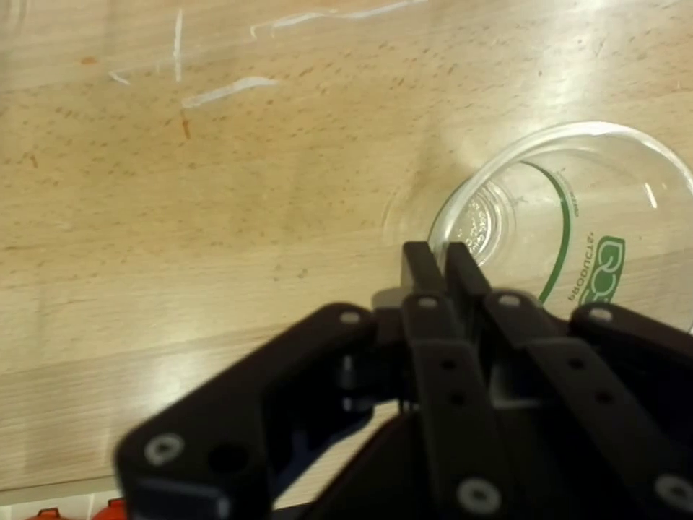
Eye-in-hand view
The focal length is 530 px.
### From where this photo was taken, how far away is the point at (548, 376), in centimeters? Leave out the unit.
9.3

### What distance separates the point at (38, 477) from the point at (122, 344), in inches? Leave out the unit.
3.7

